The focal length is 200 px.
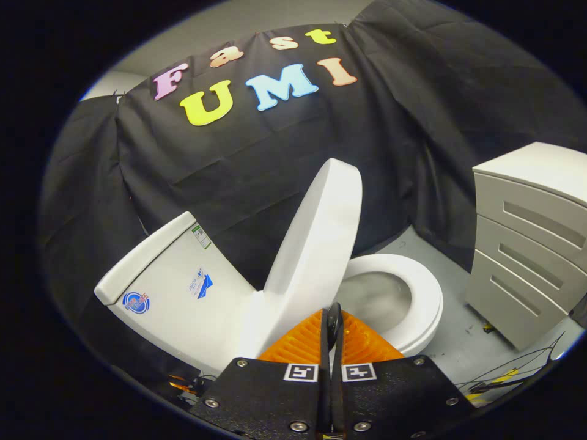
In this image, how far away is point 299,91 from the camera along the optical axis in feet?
3.188

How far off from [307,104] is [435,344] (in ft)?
4.688

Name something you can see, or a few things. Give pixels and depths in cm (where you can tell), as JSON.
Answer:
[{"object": "grey floor", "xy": [457, 342], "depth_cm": 35.0}, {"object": "white ring seat", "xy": [423, 293]}, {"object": "white ceramic cistern", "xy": [172, 284], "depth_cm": 31.3}, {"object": "grey metal drawer cabinet", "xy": [539, 244]}]

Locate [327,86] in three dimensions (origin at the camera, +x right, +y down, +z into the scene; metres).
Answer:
(0.151, -0.953, 0.966)

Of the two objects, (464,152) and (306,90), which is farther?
(306,90)

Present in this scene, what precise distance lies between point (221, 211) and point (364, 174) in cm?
86.0

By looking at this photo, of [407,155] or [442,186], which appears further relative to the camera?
[407,155]

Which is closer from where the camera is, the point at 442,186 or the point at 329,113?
the point at 442,186

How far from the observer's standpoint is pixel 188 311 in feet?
1.005

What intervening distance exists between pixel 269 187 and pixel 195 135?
23.37 inches

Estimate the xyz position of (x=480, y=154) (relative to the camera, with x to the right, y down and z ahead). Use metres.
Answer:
(0.812, -0.368, 0.559)

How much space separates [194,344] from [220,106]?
1.270 meters

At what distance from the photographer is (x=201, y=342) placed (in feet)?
0.899

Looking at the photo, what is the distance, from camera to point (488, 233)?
313mm

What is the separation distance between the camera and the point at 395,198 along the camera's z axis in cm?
119.3

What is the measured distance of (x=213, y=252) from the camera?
496 mm

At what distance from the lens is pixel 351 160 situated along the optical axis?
108.4cm

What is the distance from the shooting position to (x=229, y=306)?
0.417m
